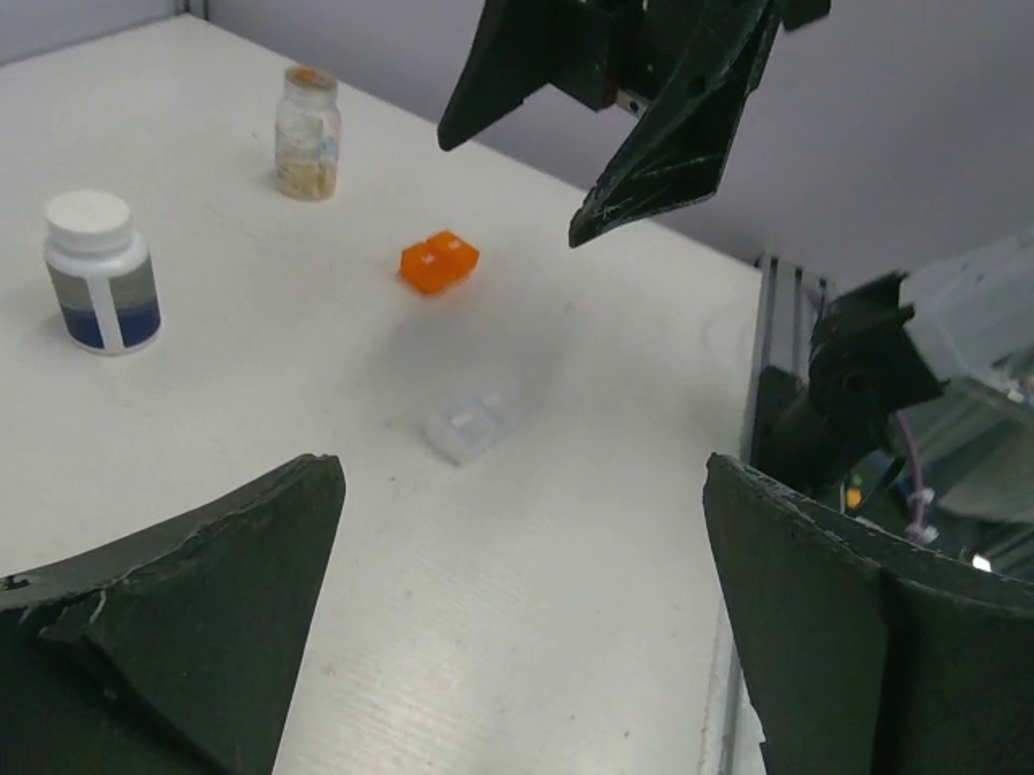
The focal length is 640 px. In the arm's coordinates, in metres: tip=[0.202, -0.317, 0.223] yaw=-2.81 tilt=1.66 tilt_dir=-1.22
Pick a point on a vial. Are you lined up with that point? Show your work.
Vial: pixel (99, 257)
Spot straight below the gripper: (406, 736)
Error right in the image ~ -0.203 m
Error up in the image ~ 0.194 m
Image right, in the arm's axes = (cos(yaw), sin(yaw)) = (cos(-2.81), sin(-2.81)) = (-0.946, -0.326)
Image up, in the arm's axes = (-sin(yaw), cos(yaw)) = (0.326, -0.946)
Move = error right * image right + error up * image up = -0.203 * (-0.946, -0.326) + 0.194 * (0.326, -0.946) = (0.255, -0.117) m
Target = tip + move = (0.202, -0.317) + (0.255, -0.117) = (0.457, -0.434) m
Distance to move = sqrt(0.255**2 + (-0.117)**2) = 0.281 m
Lined up (within 0.02 m)? 0.281 >= 0.02, so no
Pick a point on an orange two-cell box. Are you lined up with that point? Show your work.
Orange two-cell box: pixel (440, 262)
Spot straight below the gripper: (406, 736)
Error right in the image ~ -0.023 m (measured in the arm's xy plane; from this camera angle, the point appears right of the landing spot)
Error up in the image ~ 0.334 m
Image right, in the arm's axes = (cos(yaw), sin(yaw)) = (cos(-2.81), sin(-2.81)) = (-0.946, -0.326)
Image up, in the arm's axes = (-sin(yaw), cos(yaw)) = (0.326, -0.946)
Move = error right * image right + error up * image up = -0.023 * (-0.946, -0.326) + 0.334 * (0.326, -0.946) = (0.131, -0.308) m
Target = tip + move = (0.202, -0.317) + (0.131, -0.308) = (0.333, -0.625) m
Distance to move = sqrt(0.131**2 + (-0.308)**2) = 0.335 m
Lined up (within 0.02 m)? 0.335 >= 0.02, so no
